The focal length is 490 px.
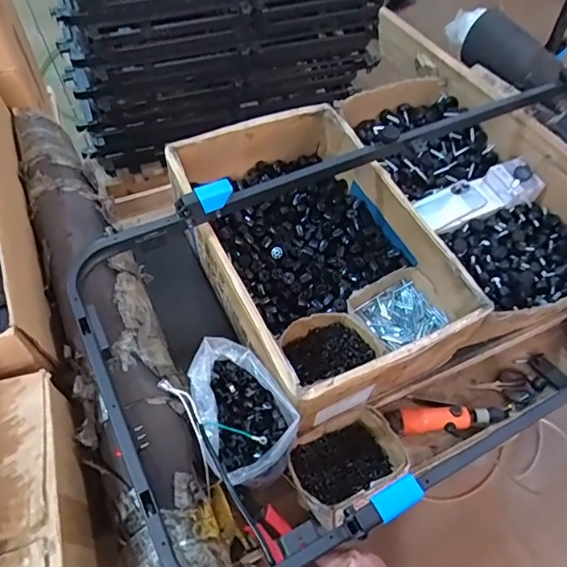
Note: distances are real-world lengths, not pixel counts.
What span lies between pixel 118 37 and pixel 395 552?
1.737m

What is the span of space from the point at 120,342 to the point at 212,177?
1.443ft

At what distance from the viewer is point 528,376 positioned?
0.907 meters

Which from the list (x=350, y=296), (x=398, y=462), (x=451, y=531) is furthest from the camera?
(x=451, y=531)

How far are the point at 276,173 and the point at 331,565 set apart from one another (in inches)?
28.67

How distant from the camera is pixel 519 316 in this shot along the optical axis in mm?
784

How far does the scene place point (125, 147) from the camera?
192.6 cm

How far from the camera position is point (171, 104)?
1.926 metres

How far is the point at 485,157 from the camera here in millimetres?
1104

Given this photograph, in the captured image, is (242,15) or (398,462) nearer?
(398,462)

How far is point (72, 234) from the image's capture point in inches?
29.23

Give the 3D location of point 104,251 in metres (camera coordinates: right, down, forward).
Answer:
(-0.256, -0.045, 0.696)

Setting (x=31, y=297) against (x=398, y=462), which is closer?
(x=31, y=297)

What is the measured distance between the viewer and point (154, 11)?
1.431 metres

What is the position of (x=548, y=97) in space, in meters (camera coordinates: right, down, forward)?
(0.609, -0.426, 1.119)

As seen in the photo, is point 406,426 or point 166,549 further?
point 406,426

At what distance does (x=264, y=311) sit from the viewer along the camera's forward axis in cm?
85.9

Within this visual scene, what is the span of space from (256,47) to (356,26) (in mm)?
562

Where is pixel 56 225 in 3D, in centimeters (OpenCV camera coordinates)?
(-35.0, -8.9, 75.3)

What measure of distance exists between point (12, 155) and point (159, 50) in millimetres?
906

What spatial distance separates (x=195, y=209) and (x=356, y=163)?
39.1 cm

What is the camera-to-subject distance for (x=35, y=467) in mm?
517

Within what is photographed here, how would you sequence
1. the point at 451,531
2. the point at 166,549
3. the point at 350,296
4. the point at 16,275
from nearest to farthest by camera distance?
the point at 166,549 < the point at 16,275 < the point at 350,296 < the point at 451,531
